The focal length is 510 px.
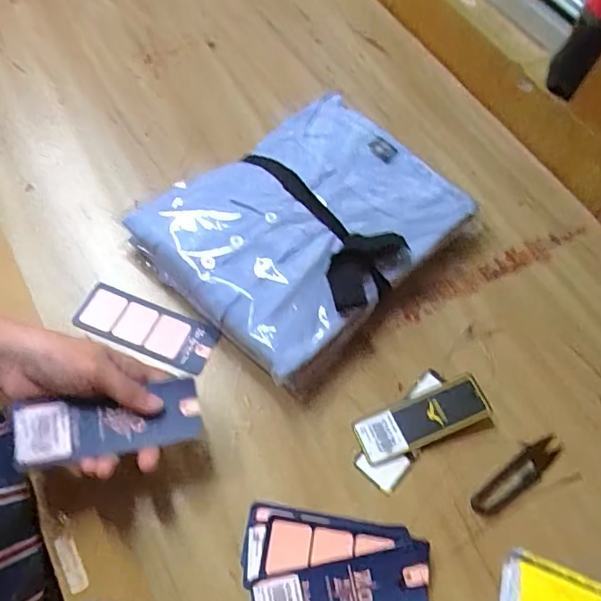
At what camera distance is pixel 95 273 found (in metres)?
0.46

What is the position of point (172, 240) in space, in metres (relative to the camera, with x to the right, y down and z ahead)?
(-0.110, -0.052, 0.438)

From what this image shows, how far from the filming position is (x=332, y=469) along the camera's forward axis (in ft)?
1.32

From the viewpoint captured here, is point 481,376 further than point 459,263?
No

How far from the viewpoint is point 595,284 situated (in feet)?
1.72

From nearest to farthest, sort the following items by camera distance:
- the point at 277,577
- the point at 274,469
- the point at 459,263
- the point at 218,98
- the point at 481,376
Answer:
the point at 277,577 → the point at 274,469 → the point at 481,376 → the point at 459,263 → the point at 218,98

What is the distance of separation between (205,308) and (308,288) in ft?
0.30

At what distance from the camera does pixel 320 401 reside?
1.415 feet

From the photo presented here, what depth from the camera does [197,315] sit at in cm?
44.3

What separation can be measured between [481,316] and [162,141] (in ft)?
1.23

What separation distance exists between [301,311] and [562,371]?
0.835 feet

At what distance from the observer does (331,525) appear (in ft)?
1.23

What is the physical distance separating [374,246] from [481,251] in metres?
0.15

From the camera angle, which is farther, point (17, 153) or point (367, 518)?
point (17, 153)

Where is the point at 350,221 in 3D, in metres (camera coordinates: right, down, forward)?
(0.045, -0.073, 0.468)

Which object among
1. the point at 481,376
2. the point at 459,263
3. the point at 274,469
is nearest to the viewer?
the point at 274,469

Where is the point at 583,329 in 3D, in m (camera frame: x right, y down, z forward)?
(0.275, 0.028, 0.497)

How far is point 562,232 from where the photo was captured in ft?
1.87

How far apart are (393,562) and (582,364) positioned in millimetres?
263

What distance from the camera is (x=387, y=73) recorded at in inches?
26.00

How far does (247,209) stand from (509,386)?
0.920 feet

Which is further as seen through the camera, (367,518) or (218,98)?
(218,98)

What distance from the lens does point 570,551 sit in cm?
39.4
